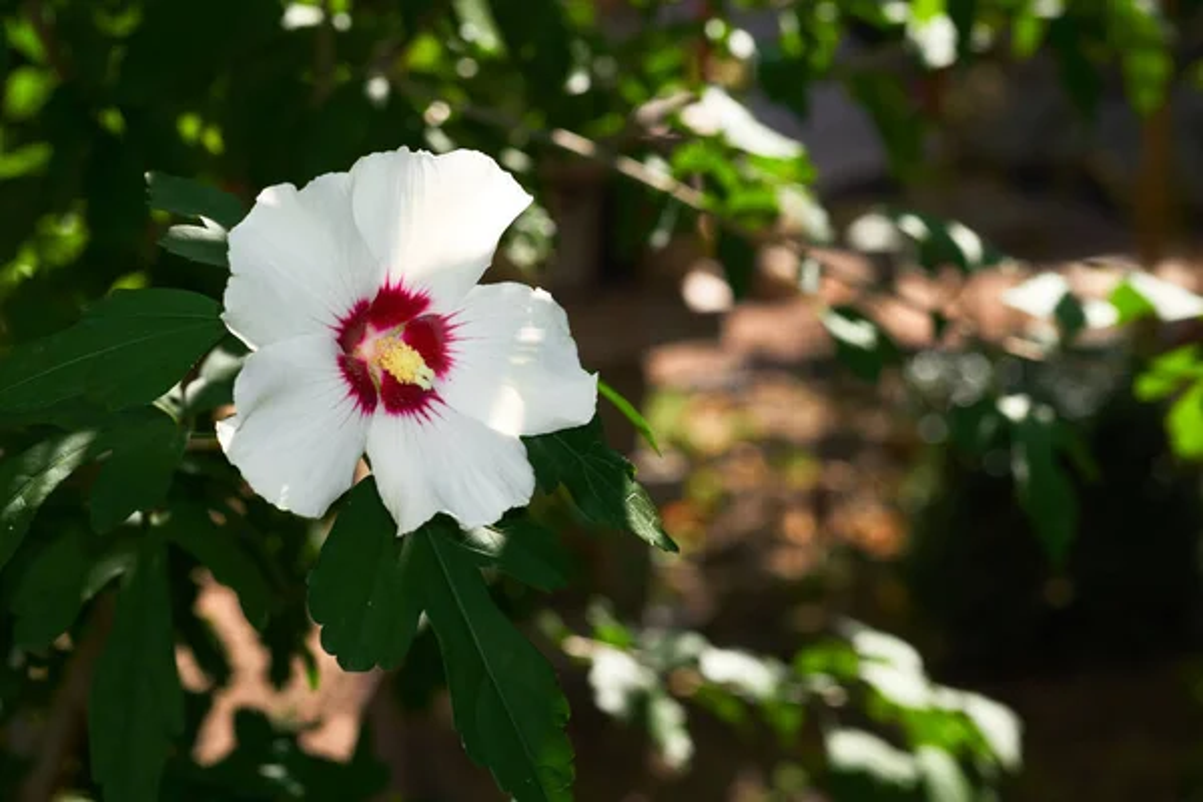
Edge to edge, the red flower center at column 393, row 351 spans 3 centimetres.
The span of the white hibiscus flower at column 395, row 341 from edge to edge is 10 centimetres.
The small green leaflet at column 367, row 584 has a width of 3 centimetres.
The real-world width of the white petal at column 295, row 426 is close to 4 centimetres.
